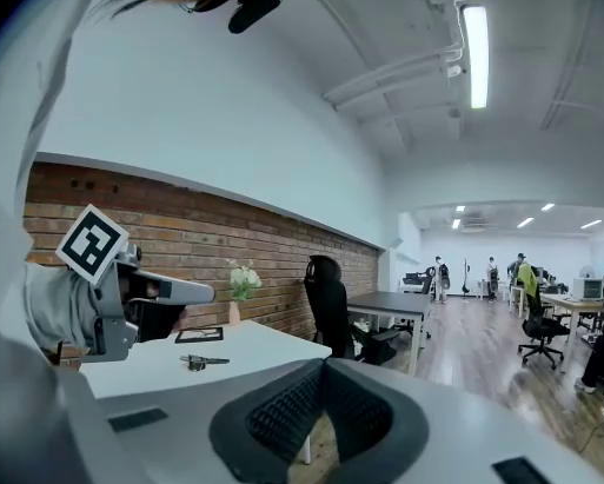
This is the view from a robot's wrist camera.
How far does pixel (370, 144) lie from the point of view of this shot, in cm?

249.4 cm

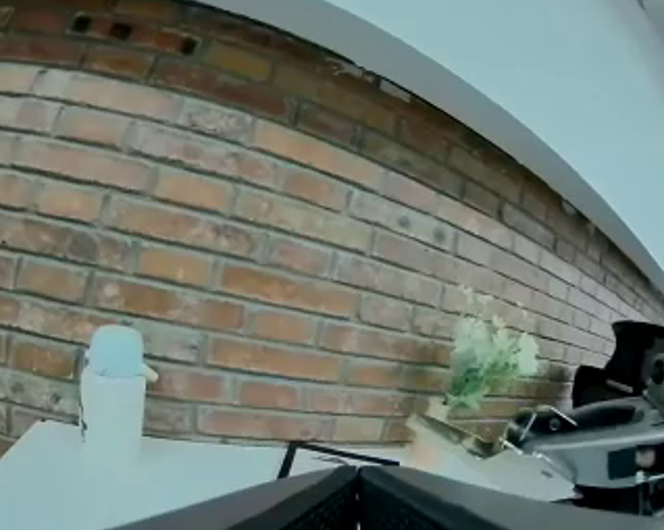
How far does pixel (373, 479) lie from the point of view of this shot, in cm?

8.1 cm

